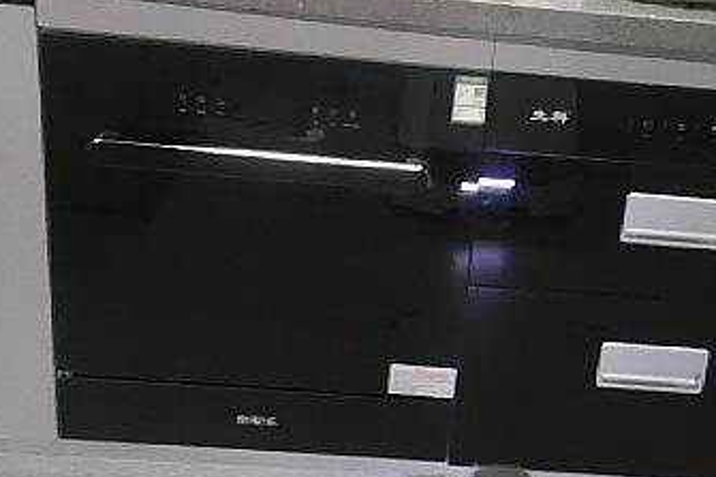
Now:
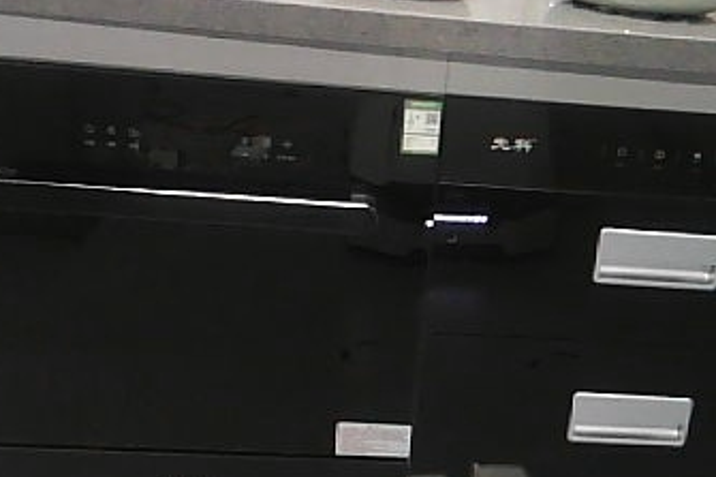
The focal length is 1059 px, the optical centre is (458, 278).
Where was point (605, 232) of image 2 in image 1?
[632, 196]
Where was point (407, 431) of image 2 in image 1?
[452, 373]
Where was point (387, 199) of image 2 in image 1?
[433, 163]
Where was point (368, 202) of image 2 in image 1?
[422, 164]
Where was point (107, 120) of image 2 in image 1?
[198, 91]
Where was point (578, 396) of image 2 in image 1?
[605, 346]
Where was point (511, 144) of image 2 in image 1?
[549, 116]
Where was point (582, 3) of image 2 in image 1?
out of view
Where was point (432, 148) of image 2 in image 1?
[479, 119]
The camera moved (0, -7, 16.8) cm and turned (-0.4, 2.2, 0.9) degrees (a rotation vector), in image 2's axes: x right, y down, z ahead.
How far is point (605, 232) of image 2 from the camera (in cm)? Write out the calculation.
In image 1: (632, 196)
Lens distortion: small
With the camera's turn undone = (632, 196) rotated by (0.4, -2.2, -0.9) degrees = (589, 187)
Disparity in y = 187 - 232 = -45 px
Pixels from centre = 187 - 278 = -91 px
Depth = (focal length × move down - pixels from centre × move ahead) / disparity = (1059 × (-7) - (-91) × 16.8) / (-45) = (-7413 - (-1528.8)) / (-45) = -5884.2 / (-45) = 130.8 cm
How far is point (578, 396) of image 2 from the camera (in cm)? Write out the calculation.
In image 1: (605, 346)
Lens distortion: small
With the camera's turn undone = (605, 346) rotated by (0.4, -2.2, -0.9) degrees = (565, 336)
Disparity in y = 336 - 396 = -60 px
Pixels from centre = 336 - 278 = 58 px
Depth = (focal length × move down - pixels from centre × move ahead) / disparity = (1059 × (-7) - 58 × 16.8) / (-60) = (-7413 - 974.4) / (-60) = -8387.4 / (-60) = 139.8 cm
